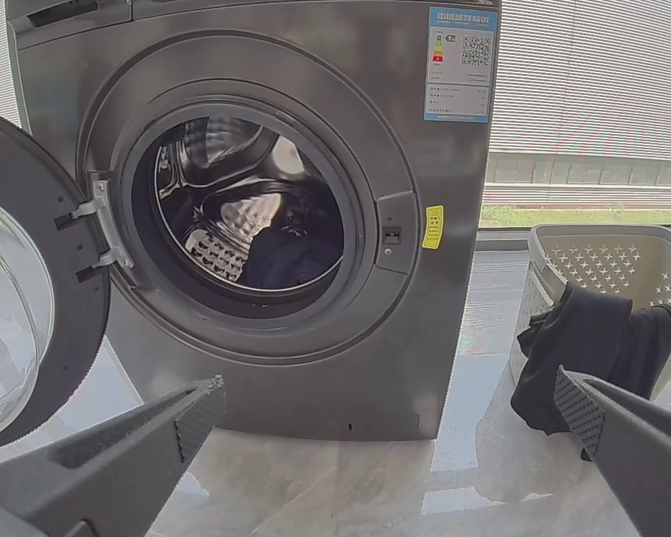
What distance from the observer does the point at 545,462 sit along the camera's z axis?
57.6cm

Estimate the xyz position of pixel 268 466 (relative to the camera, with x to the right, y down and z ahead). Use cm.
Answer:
(-13.1, 37.7, 64.0)

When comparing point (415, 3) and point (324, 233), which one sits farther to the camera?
point (324, 233)

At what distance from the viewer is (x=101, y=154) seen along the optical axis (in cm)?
39.4

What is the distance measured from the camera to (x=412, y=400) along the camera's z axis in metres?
0.568

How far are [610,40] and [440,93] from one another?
1.123 meters

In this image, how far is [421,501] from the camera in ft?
1.843

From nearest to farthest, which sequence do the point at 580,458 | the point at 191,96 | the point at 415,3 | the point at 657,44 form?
the point at 415,3
the point at 191,96
the point at 580,458
the point at 657,44

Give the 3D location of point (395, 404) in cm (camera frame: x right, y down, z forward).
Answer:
(9.5, 23.0, 57.8)

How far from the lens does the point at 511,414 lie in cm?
67.7

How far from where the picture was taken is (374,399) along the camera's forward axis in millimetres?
573

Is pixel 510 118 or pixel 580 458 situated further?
pixel 510 118

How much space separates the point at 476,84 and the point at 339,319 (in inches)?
13.34

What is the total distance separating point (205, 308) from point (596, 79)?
4.369 feet

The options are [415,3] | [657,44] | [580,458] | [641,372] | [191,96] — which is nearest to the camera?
[415,3]

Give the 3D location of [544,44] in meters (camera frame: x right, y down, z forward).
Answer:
(0.663, -0.704, 0.856)

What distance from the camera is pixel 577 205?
3.846ft

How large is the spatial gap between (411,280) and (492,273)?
2.569 ft

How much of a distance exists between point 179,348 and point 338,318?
273 mm

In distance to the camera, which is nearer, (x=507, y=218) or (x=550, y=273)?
(x=550, y=273)

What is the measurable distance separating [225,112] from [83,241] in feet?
0.841

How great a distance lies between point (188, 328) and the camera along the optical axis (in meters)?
0.539

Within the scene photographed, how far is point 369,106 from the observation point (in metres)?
0.320
